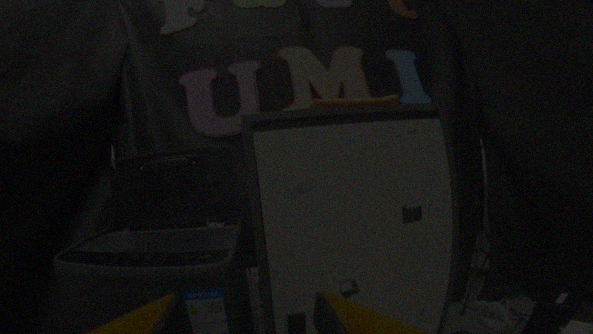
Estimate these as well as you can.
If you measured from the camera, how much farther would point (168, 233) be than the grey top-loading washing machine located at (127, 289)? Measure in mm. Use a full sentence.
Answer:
In this image, point (168, 233) is behind the grey top-loading washing machine located at (127, 289) by roughly 268mm.
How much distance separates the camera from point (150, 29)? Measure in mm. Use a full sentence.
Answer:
Point (150, 29) is at a depth of 862mm.
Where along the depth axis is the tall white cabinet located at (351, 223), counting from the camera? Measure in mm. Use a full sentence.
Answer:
In camera coordinates, the tall white cabinet located at (351, 223) has a depth of 407mm.
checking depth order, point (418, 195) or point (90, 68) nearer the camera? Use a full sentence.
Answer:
Between point (418, 195) and point (90, 68), the lens is nearest to point (418, 195).
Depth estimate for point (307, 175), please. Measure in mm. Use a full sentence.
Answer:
The distance from the camera to point (307, 175) comes out to 401mm.
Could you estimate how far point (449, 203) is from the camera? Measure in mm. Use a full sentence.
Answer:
The z-distance from the camera to point (449, 203) is 439mm.
